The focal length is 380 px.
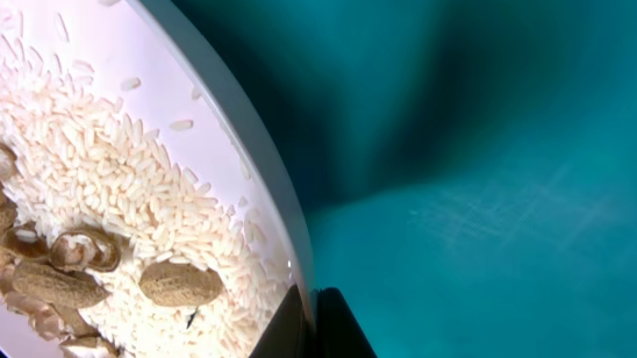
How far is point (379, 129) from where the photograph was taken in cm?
10.2

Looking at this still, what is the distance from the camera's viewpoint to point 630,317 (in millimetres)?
105

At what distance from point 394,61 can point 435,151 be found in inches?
1.02

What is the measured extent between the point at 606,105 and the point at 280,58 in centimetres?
7.7

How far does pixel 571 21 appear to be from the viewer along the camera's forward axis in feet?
0.254

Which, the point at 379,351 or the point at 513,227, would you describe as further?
the point at 379,351

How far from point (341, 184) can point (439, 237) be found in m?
0.033

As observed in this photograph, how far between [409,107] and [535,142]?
0.031 m

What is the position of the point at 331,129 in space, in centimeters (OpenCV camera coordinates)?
(0.4, -1.4, 10.6)

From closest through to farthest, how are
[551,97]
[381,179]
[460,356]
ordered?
[551,97] → [381,179] → [460,356]

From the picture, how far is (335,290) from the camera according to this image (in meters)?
0.089

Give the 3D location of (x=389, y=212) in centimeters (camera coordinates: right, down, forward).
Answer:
(2.1, 1.0, 11.3)

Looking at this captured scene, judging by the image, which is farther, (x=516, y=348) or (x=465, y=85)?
(x=516, y=348)

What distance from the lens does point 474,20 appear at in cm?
8.3

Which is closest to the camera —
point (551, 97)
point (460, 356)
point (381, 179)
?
point (551, 97)

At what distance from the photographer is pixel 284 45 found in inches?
3.90

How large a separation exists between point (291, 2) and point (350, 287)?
0.091m

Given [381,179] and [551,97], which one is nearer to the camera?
[551,97]

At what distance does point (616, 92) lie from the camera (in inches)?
3.18

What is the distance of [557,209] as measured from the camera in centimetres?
9.7

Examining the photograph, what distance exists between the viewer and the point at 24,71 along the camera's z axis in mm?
101

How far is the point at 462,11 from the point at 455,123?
0.087ft

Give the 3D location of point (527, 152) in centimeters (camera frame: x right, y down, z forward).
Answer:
(5.1, -0.6, 9.3)
